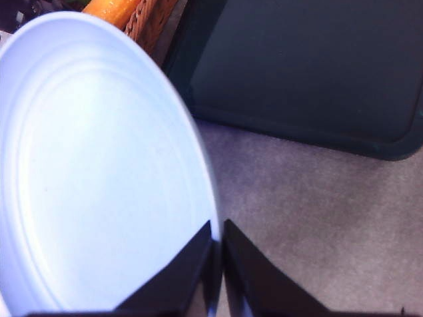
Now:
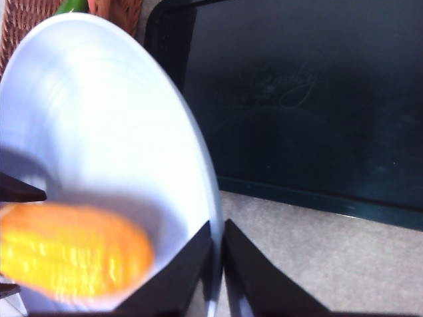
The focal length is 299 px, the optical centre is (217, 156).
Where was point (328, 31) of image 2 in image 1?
[330, 23]
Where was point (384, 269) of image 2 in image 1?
[338, 184]
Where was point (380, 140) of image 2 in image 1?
[352, 97]
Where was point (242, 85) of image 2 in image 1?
[259, 50]
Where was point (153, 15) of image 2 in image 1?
out of view
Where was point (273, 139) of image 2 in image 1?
[275, 90]
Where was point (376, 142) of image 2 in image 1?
[349, 97]
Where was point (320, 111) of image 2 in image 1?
[315, 74]
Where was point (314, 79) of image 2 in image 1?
[315, 53]
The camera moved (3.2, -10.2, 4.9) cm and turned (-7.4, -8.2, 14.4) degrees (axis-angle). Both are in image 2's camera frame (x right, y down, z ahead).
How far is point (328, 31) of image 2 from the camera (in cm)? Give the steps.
Same point in image 1: (330, 23)
Lens distortion: small
Corrected for the turn = (330, 23) rotated by (7.4, 8.2, -14.4) degrees = (345, -71)
Shift in y = -71 - 31 = -102 px
Pixels from centre = -71 - 156 = -227 px
Depth = (focal length * move down - pixels from centre * move ahead) / shift = (299 * (-10.2) - (-227) * 4.9) / (-102) = (-3049.8 - (-1112.3)) / (-102) = -1937.5 / (-102) = 19.0 cm
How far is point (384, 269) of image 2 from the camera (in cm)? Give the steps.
Same point in image 1: (338, 184)
Lens distortion: small
Corrected for the turn = (338, 184) rotated by (7.4, 8.2, -14.4) degrees = (390, 107)
Shift in y = 107 - 269 = -162 px
Pixels from centre = 107 - 156 = -49 px
Depth = (focal length * move down - pixels from centre * move ahead) / shift = (299 * (-10.2) - (-49) * 4.9) / (-162) = (-3049.8 - (-240.1)) / (-162) = -2809.7 / (-162) = 17.3 cm
